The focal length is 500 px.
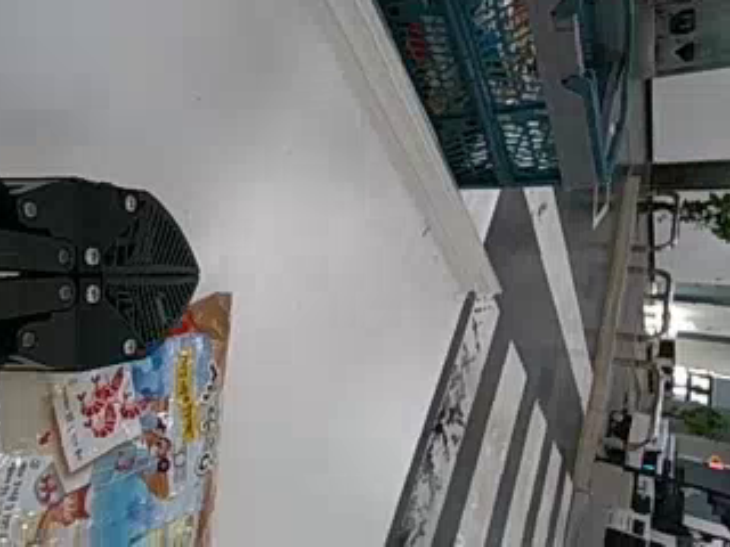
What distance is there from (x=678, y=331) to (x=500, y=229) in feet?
36.444

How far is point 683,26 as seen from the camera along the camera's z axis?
802.9cm

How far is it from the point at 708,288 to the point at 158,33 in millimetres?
13107

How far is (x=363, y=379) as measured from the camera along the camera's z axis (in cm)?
43.6

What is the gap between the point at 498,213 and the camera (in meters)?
2.927

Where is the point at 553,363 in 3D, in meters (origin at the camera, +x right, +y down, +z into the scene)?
(1.634, 0.787, 4.379)

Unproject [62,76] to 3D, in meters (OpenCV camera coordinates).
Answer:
(-0.136, -0.089, 0.215)

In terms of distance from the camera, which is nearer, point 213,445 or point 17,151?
point 17,151

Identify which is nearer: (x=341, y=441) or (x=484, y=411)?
(x=341, y=441)

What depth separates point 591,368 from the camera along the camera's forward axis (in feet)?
20.209

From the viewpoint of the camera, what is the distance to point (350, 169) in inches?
15.76

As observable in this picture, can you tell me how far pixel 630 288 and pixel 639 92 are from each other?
3.454 m

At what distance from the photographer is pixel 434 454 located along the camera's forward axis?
2402mm

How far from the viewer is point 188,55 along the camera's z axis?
0.267m

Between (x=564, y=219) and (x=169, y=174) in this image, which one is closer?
(x=169, y=174)

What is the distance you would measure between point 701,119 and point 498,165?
33.773ft

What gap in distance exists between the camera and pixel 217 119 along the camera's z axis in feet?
0.942

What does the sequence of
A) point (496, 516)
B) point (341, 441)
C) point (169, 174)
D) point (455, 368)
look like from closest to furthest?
point (169, 174)
point (341, 441)
point (455, 368)
point (496, 516)

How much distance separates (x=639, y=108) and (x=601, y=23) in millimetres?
9339

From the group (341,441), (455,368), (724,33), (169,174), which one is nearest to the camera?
(169,174)

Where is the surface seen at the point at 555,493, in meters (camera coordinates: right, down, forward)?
(1.846, 2.144, 4.875)

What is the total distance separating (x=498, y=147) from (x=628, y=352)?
735.2 centimetres

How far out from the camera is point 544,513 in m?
4.491
